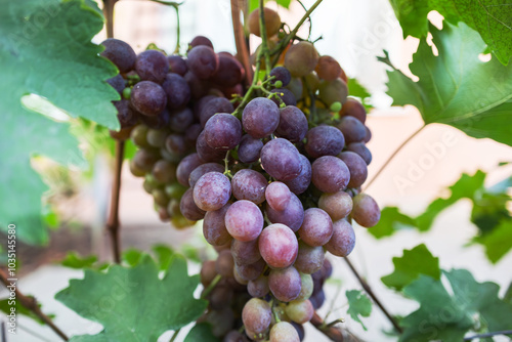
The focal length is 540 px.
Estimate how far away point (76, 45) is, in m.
0.247
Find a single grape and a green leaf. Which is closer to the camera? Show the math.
Single grape: pixel (279, 246), depth ≈ 24.6 cm
Green leaf: pixel (413, 267), depth ≈ 37.2 cm
Compare the depths: 24.6 < 37.2
Answer: single grape
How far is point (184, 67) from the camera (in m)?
0.309
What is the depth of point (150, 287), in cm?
31.5
